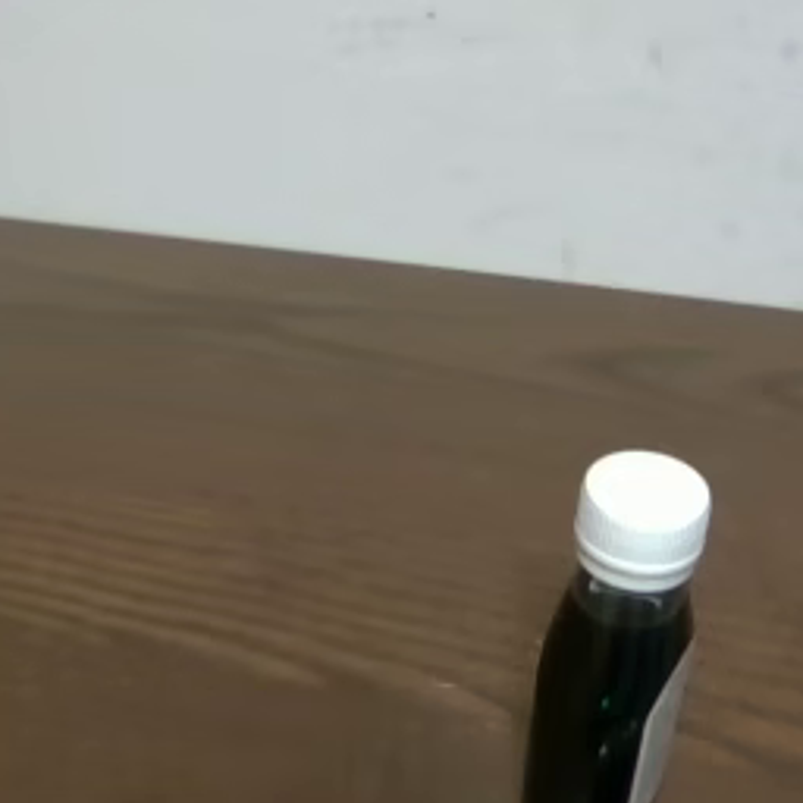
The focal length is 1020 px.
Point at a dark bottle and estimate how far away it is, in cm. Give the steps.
Position in the image: (622, 625)
Opposite edges: (548, 640), (685, 673)
Apparent size = √((685 − 548)² + (673 − 640)²) = 141 px
Real size ≈ 3.4 cm
Distance from the camera = focal length × real size ÷ apparent size = 1020 × 3.4 ÷ 141 = 24.6 cm
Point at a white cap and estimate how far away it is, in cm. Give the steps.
Position in the image: (644, 497)
Opposite edges: (631, 587), (653, 454)
Apparent size = √((653 − 631)² + (587 − 454)²) = 135 px
Real size ≈ 3.2 cm
Distance from the camera = focal length × real size ÷ apparent size = 1020 × 3.2 ÷ 135 = 24.2 cm
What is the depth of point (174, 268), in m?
0.616
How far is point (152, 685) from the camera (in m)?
0.327
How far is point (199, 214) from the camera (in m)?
0.645
